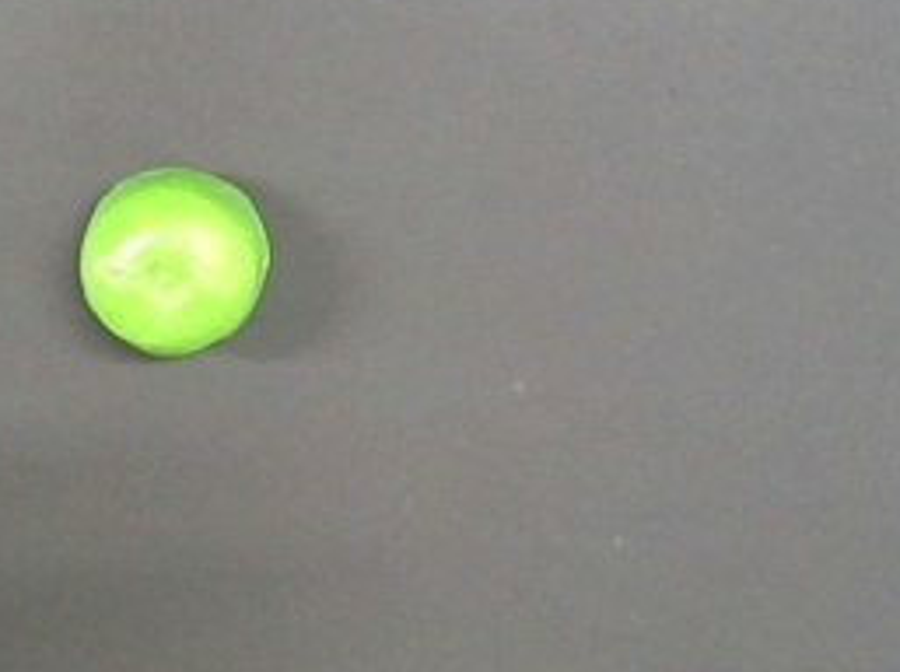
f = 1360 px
The real-world width of the apple located at (176,264) is close to 8 centimeters.
